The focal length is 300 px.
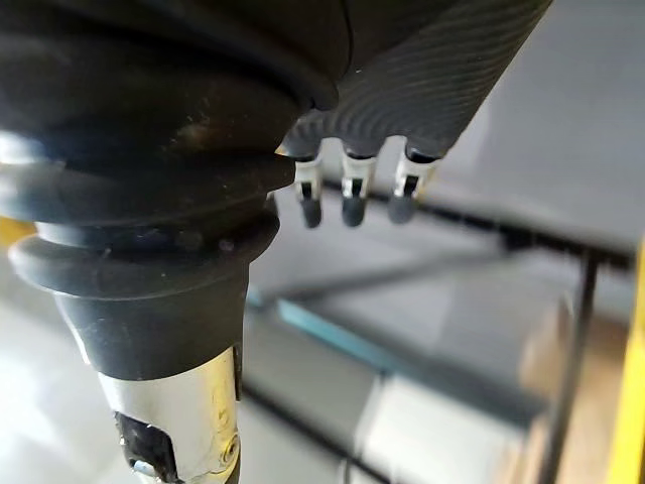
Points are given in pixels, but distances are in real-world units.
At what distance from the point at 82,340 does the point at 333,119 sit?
89 millimetres

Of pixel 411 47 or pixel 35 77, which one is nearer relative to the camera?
pixel 35 77

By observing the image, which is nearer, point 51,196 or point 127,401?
point 51,196

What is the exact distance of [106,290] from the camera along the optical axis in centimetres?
6.1

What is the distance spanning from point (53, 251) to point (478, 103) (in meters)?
0.109

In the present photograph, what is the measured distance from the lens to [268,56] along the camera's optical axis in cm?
5.2

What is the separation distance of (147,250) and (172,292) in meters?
0.010

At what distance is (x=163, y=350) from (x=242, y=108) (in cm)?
5.8

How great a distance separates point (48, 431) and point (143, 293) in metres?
1.663

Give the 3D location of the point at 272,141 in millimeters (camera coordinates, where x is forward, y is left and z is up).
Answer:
(64, 9, 24)

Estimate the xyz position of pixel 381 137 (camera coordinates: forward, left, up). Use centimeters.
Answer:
(10.4, -2.2, 4.0)

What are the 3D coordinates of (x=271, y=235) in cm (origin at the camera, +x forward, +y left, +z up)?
(7.3, 1.1, 0.5)

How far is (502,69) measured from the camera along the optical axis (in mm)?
75

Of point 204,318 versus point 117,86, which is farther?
point 204,318

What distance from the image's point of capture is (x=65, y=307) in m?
0.068

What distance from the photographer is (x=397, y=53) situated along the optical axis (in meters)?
0.069

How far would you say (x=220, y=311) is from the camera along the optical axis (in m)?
0.075

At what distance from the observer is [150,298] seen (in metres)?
0.067

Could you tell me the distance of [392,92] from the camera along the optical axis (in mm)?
80

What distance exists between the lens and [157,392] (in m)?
0.077

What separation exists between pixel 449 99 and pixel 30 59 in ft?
0.288
